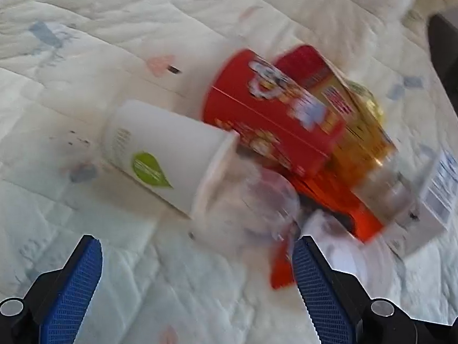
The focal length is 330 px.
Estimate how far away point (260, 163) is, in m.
0.264
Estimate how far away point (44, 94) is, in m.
0.271
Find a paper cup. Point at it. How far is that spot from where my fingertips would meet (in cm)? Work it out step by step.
Where the fingertips would meet: at (196, 242), depth ~ 13.1 cm
Paper cup: at (164, 158), depth ~ 21.8 cm
Ahead = object depth - fingertip depth = 21.8 - 13.1 = 8.7 cm
Right of the fingertips ~ -2.1 cm
Down from the fingertips ~ -3.3 cm
Distance = sqrt(ahead**2 + right**2 + down**2) = sqrt(8.7**2 + (-2.1)**2 + (-3.3)**2) = 9.5 cm
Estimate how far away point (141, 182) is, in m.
0.237
